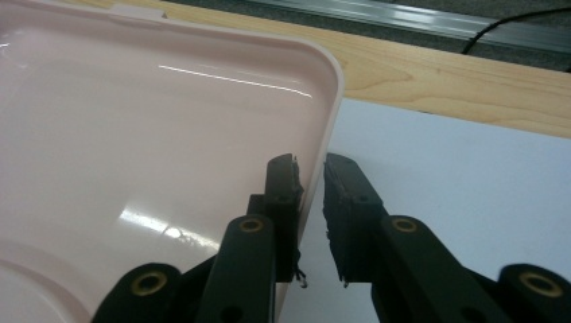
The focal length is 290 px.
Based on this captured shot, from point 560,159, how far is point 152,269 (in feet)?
0.811

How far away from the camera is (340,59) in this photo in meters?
0.258

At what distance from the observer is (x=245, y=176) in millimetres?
171

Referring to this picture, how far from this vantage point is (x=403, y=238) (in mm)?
66

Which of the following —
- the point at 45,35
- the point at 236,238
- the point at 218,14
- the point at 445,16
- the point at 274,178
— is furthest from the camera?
the point at 445,16

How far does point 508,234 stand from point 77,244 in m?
0.268

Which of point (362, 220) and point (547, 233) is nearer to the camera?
point (362, 220)

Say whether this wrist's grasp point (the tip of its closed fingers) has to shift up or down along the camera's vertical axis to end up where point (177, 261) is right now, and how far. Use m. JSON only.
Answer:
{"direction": "down", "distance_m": 0.051}

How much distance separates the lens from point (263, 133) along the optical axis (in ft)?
0.571

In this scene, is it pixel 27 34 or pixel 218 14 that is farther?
pixel 218 14

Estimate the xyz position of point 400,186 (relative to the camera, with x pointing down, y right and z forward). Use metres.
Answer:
(0.017, 0.079, 0.200)

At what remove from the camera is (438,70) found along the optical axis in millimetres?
242

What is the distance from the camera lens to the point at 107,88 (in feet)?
0.660

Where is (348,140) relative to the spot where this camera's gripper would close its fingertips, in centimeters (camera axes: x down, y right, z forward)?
(-2.1, 3.7, 10.2)

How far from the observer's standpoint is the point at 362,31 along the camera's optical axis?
1004 mm

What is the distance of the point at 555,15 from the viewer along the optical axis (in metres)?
0.915

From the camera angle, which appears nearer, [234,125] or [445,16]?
[234,125]

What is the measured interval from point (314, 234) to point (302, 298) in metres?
0.041

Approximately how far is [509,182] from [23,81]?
1.146 feet

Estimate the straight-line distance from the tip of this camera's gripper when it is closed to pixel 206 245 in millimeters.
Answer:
86

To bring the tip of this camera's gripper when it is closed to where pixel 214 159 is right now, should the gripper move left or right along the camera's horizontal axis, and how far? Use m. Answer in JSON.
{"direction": "left", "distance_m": 0.051}

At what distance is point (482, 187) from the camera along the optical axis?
0.631 feet

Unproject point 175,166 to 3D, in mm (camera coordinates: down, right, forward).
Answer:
(3, -68, 181)

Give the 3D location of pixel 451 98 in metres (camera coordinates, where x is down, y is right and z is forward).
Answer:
(-0.050, 0.134, 0.234)

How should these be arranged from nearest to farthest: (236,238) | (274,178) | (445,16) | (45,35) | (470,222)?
(236,238), (274,178), (470,222), (45,35), (445,16)

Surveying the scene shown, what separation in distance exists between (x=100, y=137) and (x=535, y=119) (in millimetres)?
315

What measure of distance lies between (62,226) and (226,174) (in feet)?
0.366
